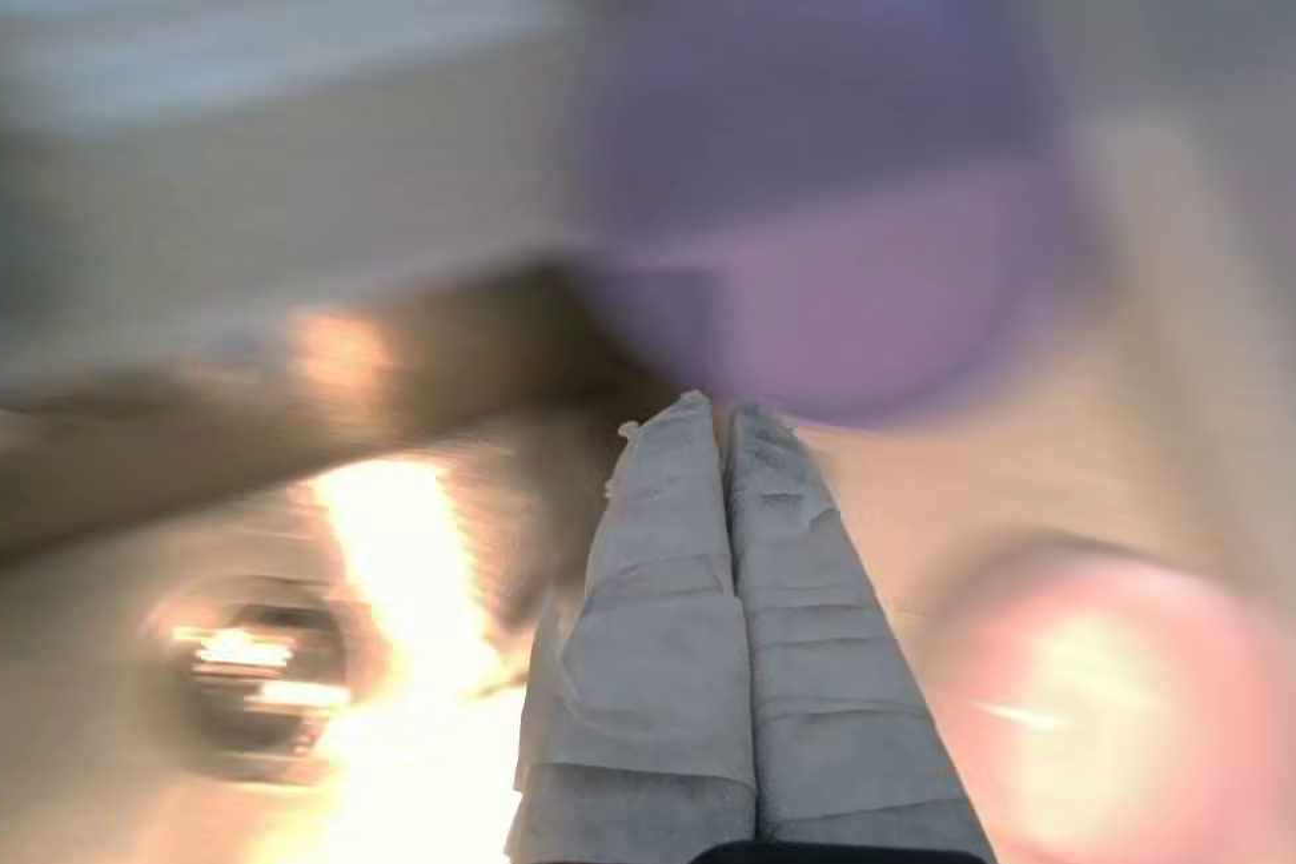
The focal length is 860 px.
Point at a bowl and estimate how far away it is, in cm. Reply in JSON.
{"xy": [1107, 731], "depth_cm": 33.7}
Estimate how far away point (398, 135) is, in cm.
34.7
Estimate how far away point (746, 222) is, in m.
0.35
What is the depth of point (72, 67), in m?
0.29
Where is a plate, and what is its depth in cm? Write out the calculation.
Pixel: (827, 252)
Opposite edges: (601, 213), (1062, 213)
Apparent span = 1062 − 601 = 461 px
Physical span ≈ 19.8 cm
Distance from the camera = focal length × physical span ÷ apparent span = 860 × 19.8 ÷ 461 = 36.9 cm
